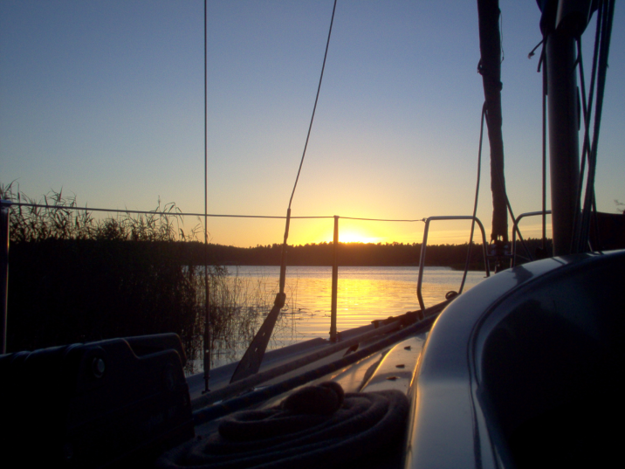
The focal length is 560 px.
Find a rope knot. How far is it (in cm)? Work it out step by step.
Location: (316, 399)
Opposite edges: (281, 406), (344, 394)
Apparent size = sqrt((344 - 281)^2 + (406 - 394)^2) = 64 px
Physical size: about 10.0 cm
Distance = focal length * physical size / apparent size = 560 * 10.0 / 64 = 87.5 cm
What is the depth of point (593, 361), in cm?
89.6
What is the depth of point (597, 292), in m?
0.921
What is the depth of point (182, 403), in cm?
89.9
